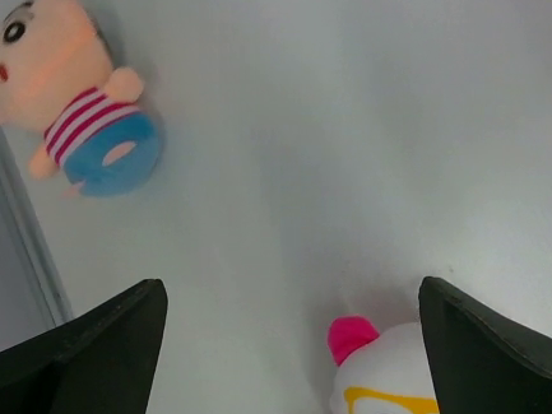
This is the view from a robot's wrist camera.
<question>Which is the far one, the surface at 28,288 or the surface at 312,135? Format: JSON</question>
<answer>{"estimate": "surface at 28,288"}</answer>
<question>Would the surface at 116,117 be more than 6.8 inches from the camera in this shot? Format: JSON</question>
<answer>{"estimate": true}</answer>
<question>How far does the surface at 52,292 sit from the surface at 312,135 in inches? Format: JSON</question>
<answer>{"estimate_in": 12.6}</answer>
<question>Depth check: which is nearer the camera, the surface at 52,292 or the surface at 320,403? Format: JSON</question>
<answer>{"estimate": "surface at 320,403"}</answer>
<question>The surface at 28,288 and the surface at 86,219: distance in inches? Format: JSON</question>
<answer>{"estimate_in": 5.0}</answer>
